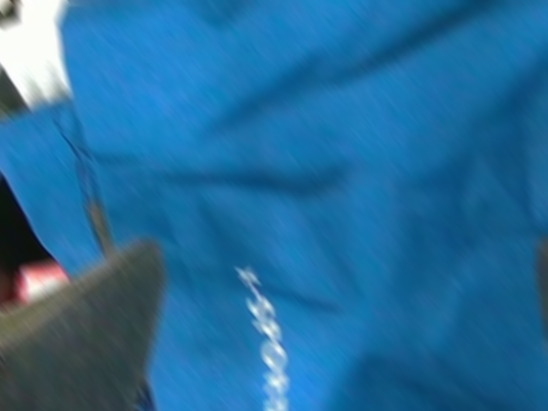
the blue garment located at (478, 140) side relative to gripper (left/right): right
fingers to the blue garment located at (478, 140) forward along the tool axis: 8cm
